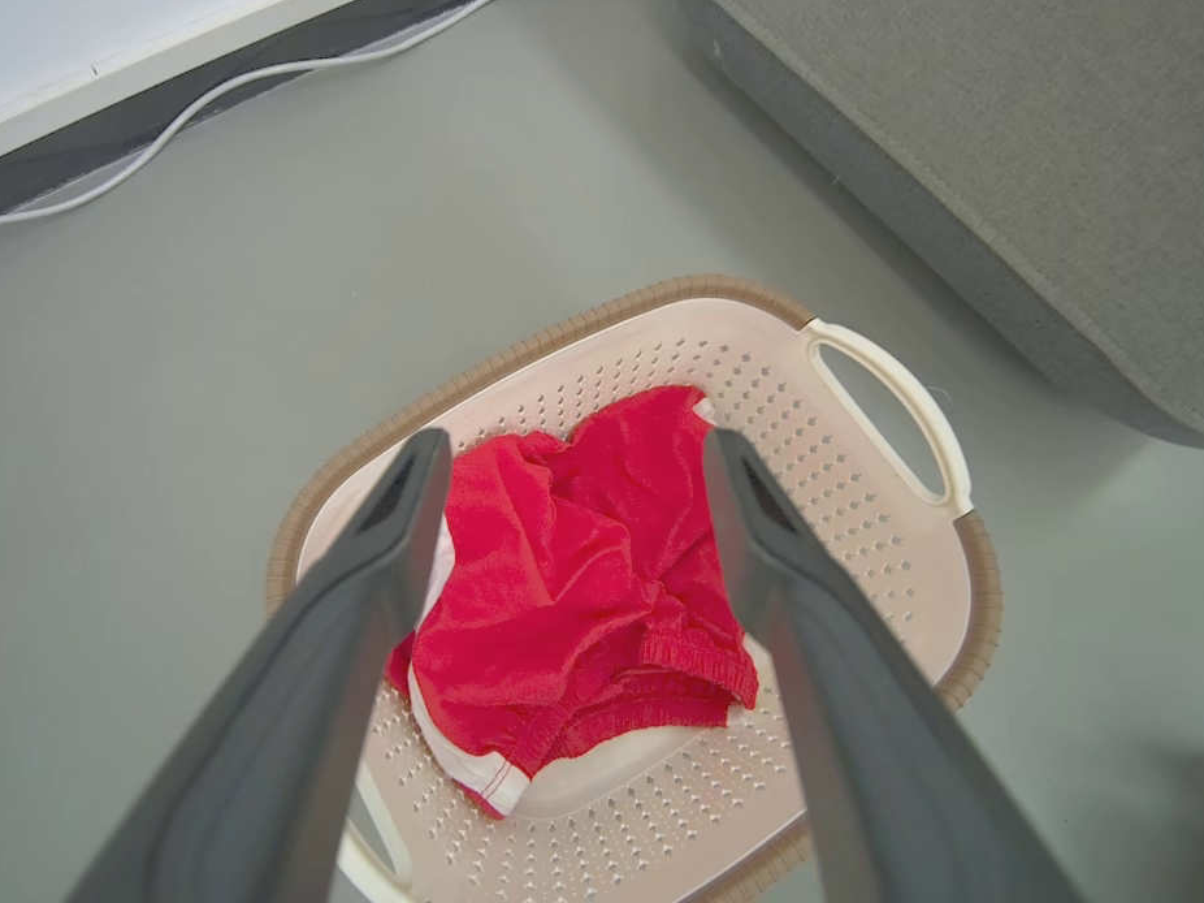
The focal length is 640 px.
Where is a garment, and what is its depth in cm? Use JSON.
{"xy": [572, 647], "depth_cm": 28.8}
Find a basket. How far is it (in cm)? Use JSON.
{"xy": [653, 820], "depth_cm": 26.9}
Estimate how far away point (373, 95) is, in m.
0.464
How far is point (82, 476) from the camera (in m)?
0.346
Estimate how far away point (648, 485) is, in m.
0.341
